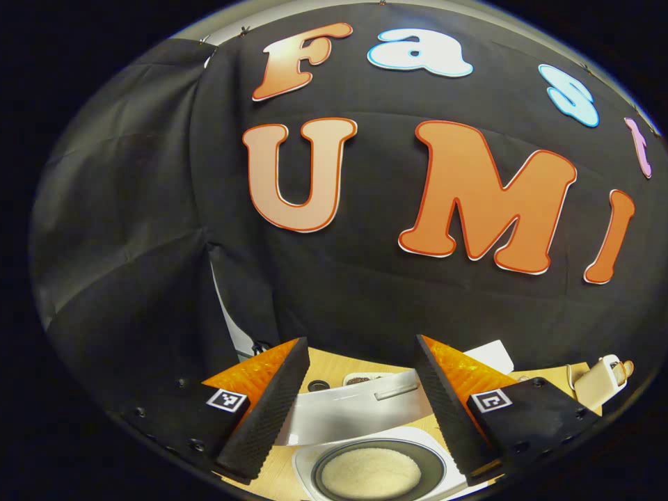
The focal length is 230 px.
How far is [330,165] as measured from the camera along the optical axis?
1.285 feet

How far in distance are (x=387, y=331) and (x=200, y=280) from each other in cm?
61.0

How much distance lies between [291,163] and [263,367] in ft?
1.393

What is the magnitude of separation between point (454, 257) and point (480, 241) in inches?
2.42

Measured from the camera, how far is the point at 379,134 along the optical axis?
13.55 inches

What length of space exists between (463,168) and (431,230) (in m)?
0.143

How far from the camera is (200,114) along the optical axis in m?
0.471

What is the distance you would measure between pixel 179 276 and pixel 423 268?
664 mm

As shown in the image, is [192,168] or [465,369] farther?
[192,168]

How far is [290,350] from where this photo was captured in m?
0.128

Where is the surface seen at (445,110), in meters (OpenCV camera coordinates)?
(0.190, -0.289, 0.287)

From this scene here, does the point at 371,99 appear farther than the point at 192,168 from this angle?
No

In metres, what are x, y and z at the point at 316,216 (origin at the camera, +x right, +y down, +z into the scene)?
(-0.035, -0.077, 0.441)

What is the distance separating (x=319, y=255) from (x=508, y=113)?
524mm

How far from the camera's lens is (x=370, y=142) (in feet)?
1.162

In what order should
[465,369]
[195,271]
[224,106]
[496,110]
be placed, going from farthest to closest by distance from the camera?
[195,271], [224,106], [496,110], [465,369]

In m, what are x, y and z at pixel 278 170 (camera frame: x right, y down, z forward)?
(-0.122, -0.191, 0.438)

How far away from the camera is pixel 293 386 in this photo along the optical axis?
107 millimetres

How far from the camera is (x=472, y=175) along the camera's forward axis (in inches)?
12.22

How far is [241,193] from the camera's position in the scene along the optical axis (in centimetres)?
53.3

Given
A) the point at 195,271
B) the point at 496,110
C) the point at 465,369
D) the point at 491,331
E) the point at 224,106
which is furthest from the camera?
the point at 195,271

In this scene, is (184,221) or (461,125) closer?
(461,125)

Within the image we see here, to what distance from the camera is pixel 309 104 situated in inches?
14.40
